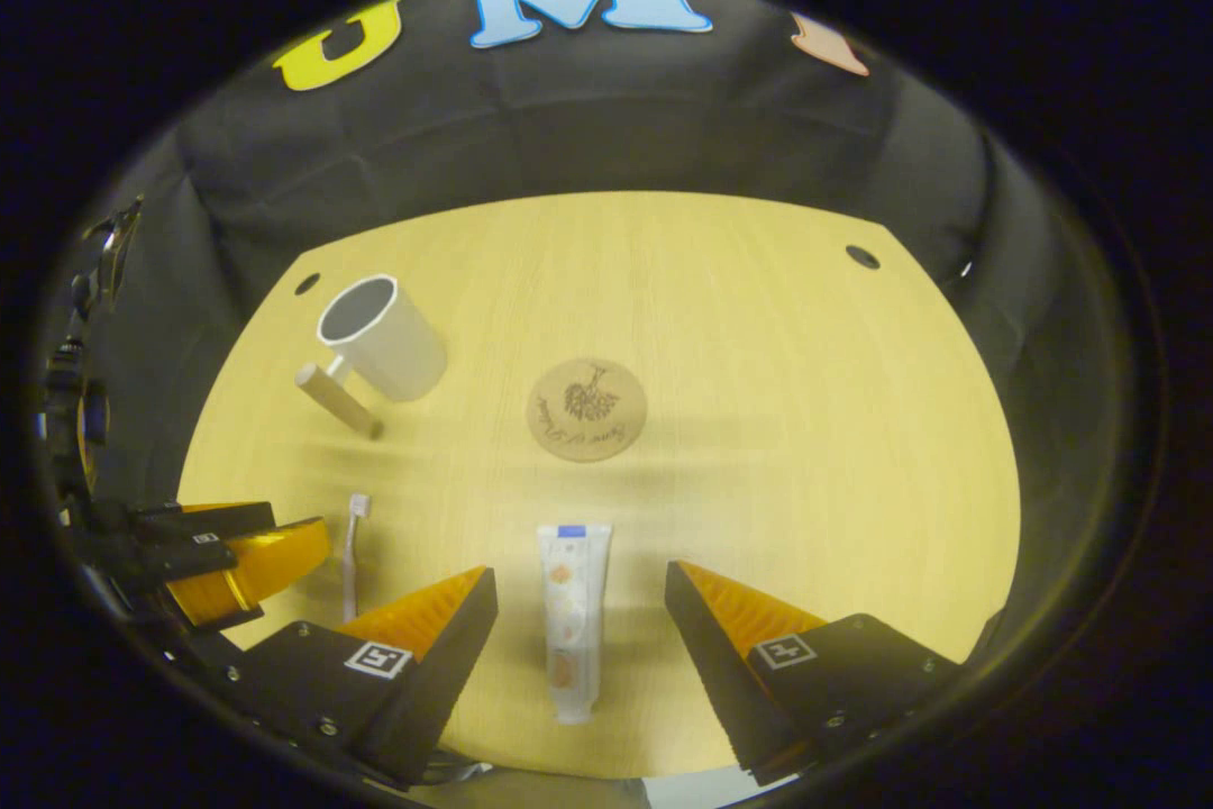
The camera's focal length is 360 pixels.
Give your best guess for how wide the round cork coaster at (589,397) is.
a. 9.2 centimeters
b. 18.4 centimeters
a
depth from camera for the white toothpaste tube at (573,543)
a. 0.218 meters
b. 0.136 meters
a
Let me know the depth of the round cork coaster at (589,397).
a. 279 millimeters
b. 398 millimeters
a
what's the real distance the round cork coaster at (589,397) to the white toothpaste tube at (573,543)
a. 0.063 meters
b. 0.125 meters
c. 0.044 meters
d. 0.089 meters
b
